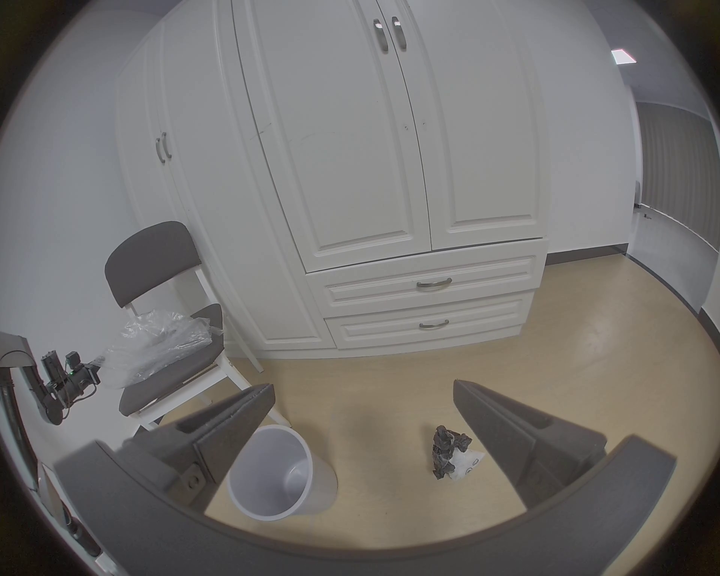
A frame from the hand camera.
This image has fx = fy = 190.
camera depth of the spot at column 505, row 362 = 61.6 cm
the spot at column 444, row 160 z-depth = 41.0 cm
point-to-point distance the spot at column 505, row 362–the spot at column 357, row 322 = 59.8 cm
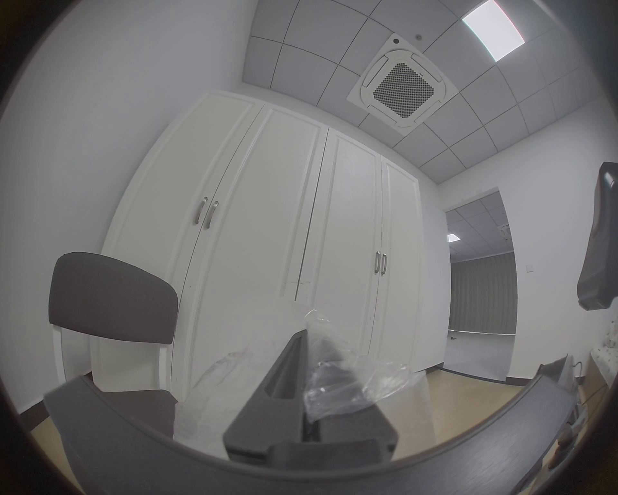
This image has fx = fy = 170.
camera depth of the spot at column 430, row 298 = 174.7 cm
the spot at column 232, row 320 z-depth = 51.3 cm
point-to-point distance the spot at column 404, row 183–the spot at column 375, row 129 = 138.3 cm
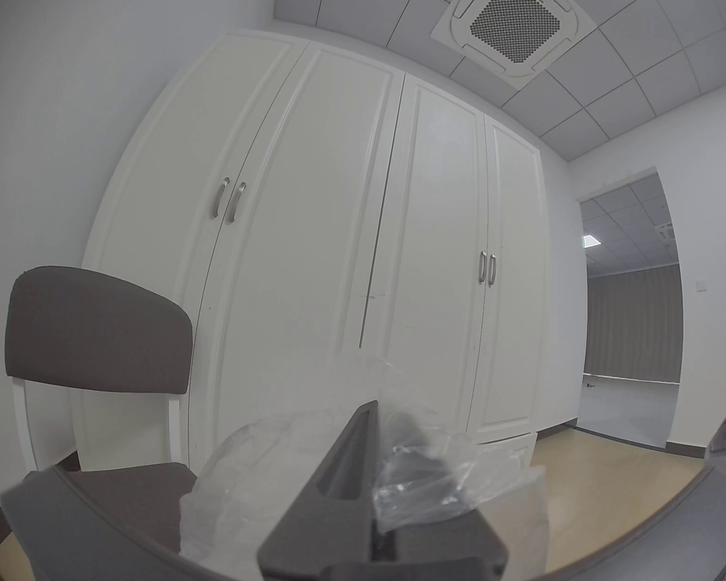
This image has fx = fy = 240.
camera depth of the spot at column 454, row 220 = 71.9 cm
the spot at column 441, row 325 z-depth = 67.2 cm
point-to-point distance the spot at column 409, row 246–the spot at column 468, row 77 = 206.0 cm
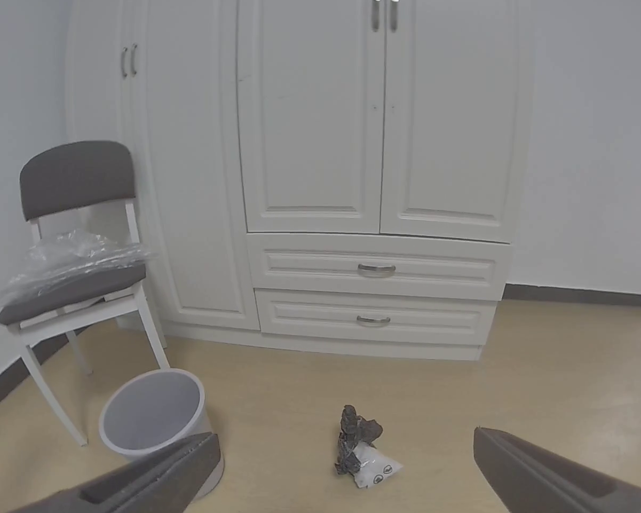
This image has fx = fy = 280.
camera depth of the spot at column 472, row 321 = 79.6 cm
the spot at column 386, row 232 z-depth = 76.9 cm
point-to-point distance the spot at column 537, row 295–the spot at column 327, row 266 = 123.5 cm
